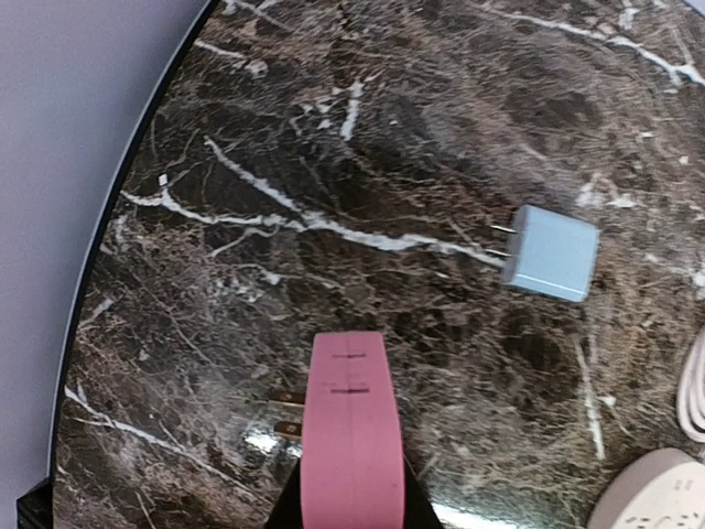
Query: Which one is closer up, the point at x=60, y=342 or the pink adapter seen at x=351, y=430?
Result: The nearer one is the pink adapter seen at x=351, y=430.
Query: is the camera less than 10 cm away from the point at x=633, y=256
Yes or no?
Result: no
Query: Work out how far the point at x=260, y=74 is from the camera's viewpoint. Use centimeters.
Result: Roughly 21.7 cm from the viewpoint.
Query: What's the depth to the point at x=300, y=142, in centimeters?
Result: 21.2 cm.
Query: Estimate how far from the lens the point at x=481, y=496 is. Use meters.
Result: That's 0.193 m.
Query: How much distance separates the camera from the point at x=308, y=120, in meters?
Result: Its depth is about 0.212 m.
